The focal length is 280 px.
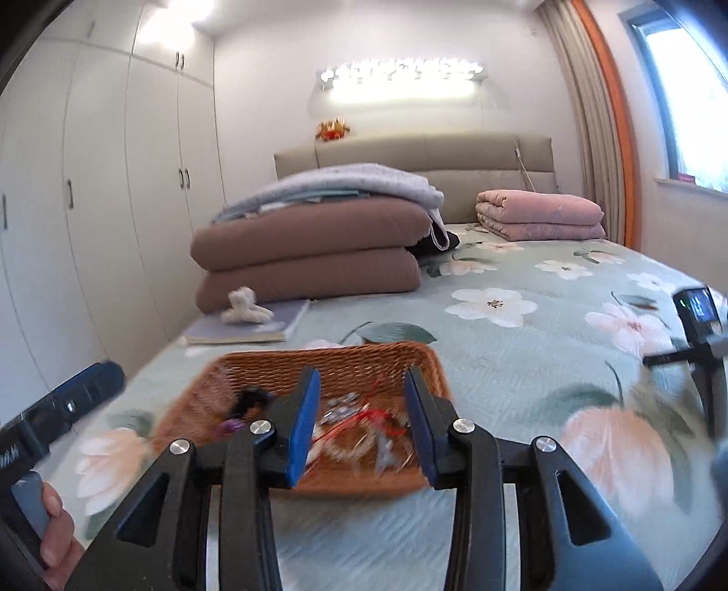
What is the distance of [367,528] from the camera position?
0.573 feet

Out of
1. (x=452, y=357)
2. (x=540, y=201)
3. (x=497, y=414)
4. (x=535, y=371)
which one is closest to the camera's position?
(x=497, y=414)

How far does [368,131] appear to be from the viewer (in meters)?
1.64

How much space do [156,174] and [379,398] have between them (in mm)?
1639

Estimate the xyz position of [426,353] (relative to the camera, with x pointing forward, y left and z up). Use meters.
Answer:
(0.299, -0.069, -0.056)

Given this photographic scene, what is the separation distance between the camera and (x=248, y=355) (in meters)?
0.34

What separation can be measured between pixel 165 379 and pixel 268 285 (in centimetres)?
33.9

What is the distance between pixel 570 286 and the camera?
56.4cm

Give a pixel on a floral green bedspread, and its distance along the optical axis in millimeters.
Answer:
[523, 346], 380 millimeters

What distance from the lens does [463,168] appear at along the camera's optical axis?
1.53m

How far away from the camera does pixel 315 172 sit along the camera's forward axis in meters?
0.88

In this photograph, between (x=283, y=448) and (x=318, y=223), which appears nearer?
(x=283, y=448)

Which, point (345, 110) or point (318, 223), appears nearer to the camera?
point (318, 223)

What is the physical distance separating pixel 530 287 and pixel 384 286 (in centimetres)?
36.3

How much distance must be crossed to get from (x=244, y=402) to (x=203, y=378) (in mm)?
69

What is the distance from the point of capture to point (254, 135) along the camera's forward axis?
5.512 ft

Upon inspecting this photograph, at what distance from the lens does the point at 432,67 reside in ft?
4.40

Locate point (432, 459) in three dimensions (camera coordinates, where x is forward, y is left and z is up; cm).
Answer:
(6.9, -2.0, -4.5)
